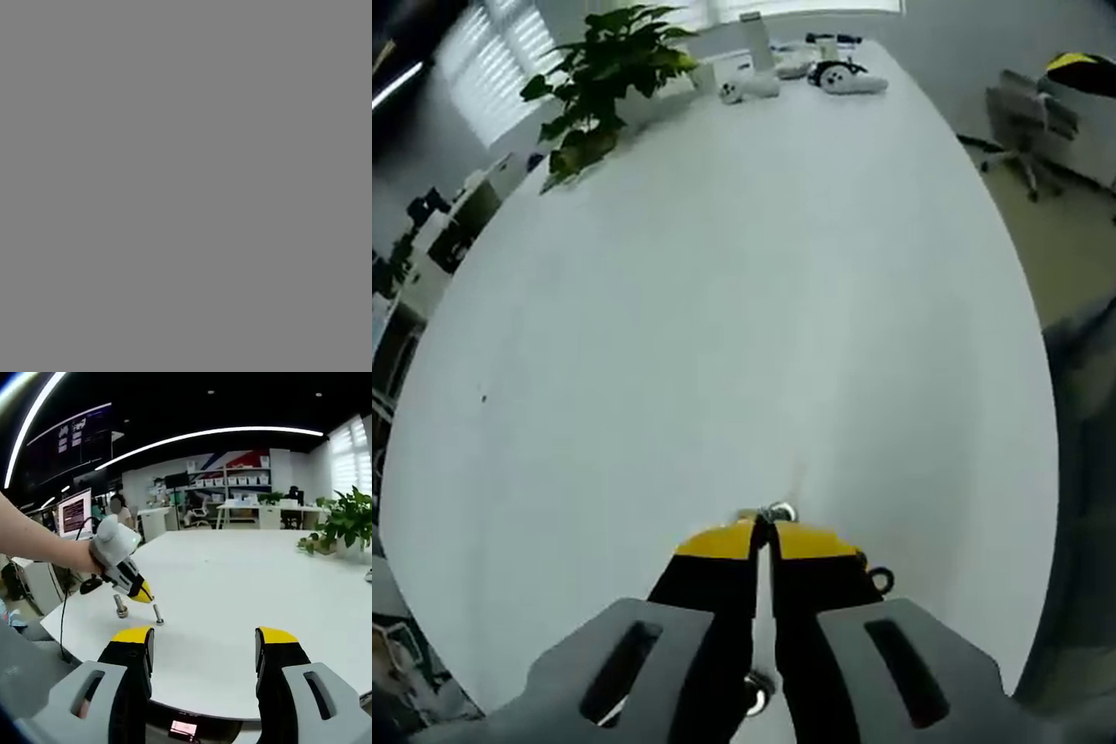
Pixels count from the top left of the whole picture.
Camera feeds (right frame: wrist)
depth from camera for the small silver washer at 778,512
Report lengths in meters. 0.188 meters
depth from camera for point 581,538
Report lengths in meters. 0.220 meters
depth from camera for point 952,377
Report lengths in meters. 0.198 meters
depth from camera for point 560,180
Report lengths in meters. 0.532 meters
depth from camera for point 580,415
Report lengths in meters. 0.271 meters
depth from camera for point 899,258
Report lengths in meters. 0.251 meters
